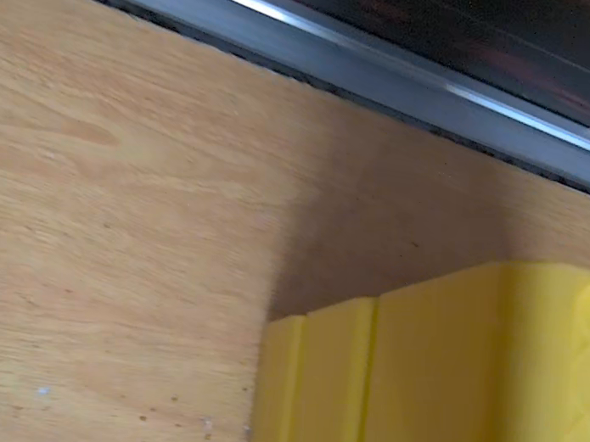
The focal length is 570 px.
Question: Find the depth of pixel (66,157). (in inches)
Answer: I'd estimate 12.3 inches.

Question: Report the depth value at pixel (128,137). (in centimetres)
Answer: Somewhere near 32.4 centimetres.

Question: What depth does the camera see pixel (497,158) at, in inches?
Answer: Roughly 15.6 inches from the viewpoint.

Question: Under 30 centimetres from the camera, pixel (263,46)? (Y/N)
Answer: N

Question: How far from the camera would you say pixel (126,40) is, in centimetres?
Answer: Roughly 33.4 centimetres.

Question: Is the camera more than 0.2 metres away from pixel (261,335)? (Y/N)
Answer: Y

